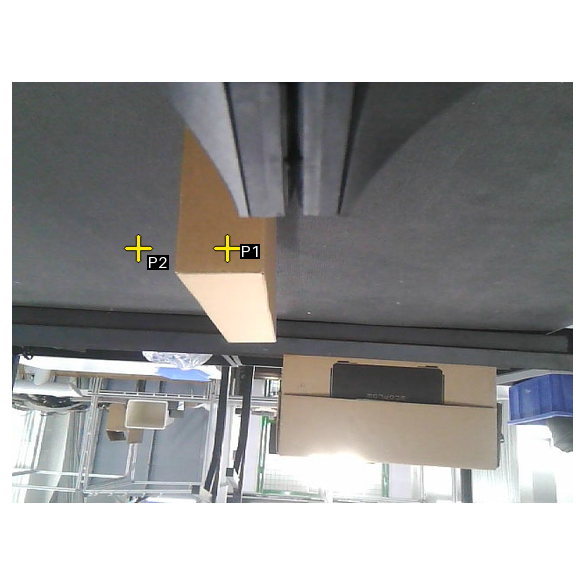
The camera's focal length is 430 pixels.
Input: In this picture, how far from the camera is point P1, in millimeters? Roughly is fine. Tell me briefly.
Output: 275 millimetres from the camera.
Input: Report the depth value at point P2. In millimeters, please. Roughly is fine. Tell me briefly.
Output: Maybe 631 millimetres.
